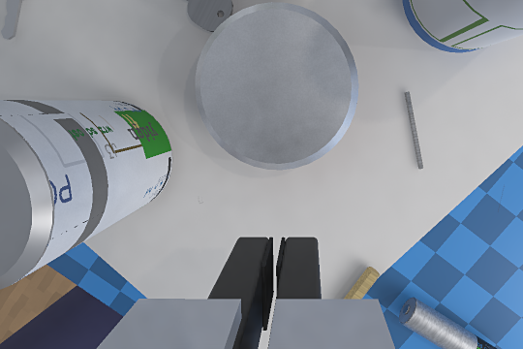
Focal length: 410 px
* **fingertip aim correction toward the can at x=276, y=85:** Left 0.01 metres; up 0.06 metres
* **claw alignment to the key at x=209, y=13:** Left 0.05 metres; up 0.10 metres
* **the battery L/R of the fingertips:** Right
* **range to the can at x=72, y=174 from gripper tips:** 0.08 metres
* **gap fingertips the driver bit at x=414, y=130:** 0.14 metres
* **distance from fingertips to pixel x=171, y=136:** 0.14 metres
